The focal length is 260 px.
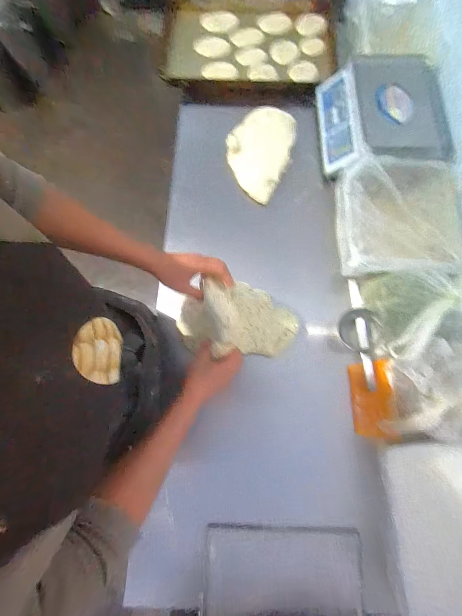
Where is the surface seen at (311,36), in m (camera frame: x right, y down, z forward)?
(0.300, -0.991, 0.979)

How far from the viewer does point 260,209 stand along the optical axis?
871mm

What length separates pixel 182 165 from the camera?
0.849 meters

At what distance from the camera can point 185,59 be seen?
98.7 centimetres

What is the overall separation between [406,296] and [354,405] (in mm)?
305

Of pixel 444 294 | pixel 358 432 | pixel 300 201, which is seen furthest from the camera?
pixel 300 201

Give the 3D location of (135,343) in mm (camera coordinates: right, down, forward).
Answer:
(-163, 62, 461)

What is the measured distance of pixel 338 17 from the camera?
0.944 m

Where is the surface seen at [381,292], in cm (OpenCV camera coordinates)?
(35.4, -3.6, 59.9)

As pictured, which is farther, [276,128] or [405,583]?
[276,128]

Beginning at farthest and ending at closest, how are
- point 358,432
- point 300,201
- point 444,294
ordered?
point 300,201 → point 358,432 → point 444,294

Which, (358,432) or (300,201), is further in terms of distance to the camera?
(300,201)

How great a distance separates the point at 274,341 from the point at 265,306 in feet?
0.316

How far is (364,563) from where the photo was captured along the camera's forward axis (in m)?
0.602

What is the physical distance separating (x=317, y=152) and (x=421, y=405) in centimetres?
76.5

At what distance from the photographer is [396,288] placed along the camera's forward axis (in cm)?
57.3

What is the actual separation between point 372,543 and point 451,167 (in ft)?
3.291

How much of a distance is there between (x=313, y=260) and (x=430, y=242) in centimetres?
31.0

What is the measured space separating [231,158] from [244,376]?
706mm

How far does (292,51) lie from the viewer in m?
0.985

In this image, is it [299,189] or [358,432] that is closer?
[358,432]

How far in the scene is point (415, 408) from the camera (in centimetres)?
53.4

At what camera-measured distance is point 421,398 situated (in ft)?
1.719
